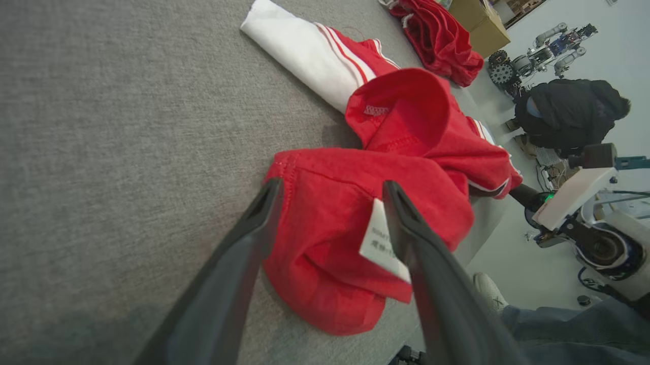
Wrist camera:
- Find the distance between the point at (563, 35) and the camera. I need it in inches. Round it. Leave out the unit.
= 83
- Roughly how far is the point at (563, 35) from the point at (320, 174) in the actual scene? I need it in inches. Round it. Leave out the unit.
= 126
- If I'm looking through this camera, how far away is the point at (192, 213)? I need it in inches. Round it. Leave out the unit.
= 4
